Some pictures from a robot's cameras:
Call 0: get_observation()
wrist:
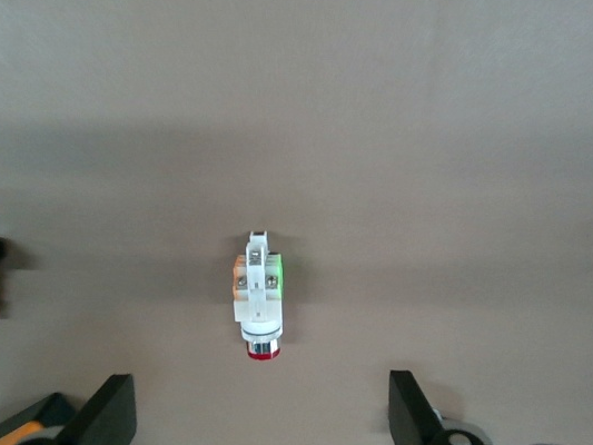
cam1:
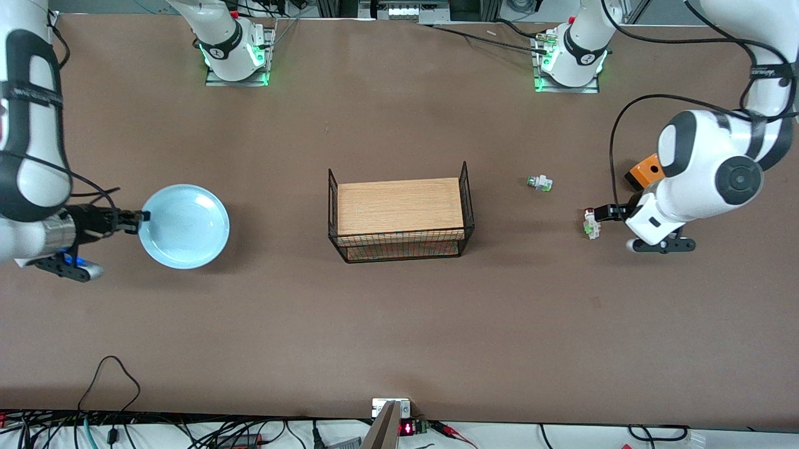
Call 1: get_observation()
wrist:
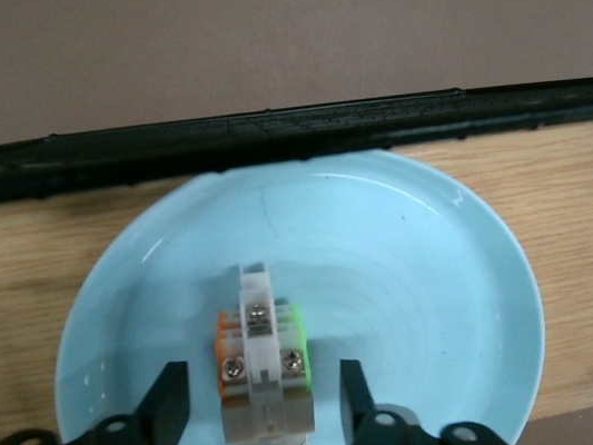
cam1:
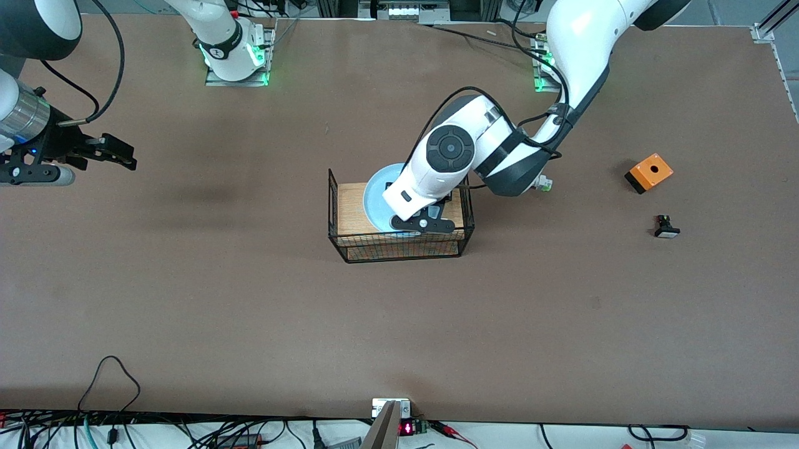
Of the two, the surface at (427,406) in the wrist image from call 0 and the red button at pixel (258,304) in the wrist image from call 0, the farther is the red button at pixel (258,304) in the wrist image from call 0.
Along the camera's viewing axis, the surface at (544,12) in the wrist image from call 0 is 0.254 m out.
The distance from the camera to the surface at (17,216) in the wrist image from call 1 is 0.150 m.
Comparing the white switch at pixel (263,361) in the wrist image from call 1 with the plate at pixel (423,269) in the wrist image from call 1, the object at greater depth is the plate.
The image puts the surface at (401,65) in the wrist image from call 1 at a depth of 0.317 m.
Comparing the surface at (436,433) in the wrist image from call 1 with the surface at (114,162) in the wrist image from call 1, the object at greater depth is the surface at (436,433) in the wrist image from call 1.
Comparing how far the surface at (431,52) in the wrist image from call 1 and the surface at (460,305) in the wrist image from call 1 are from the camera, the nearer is the surface at (460,305) in the wrist image from call 1.
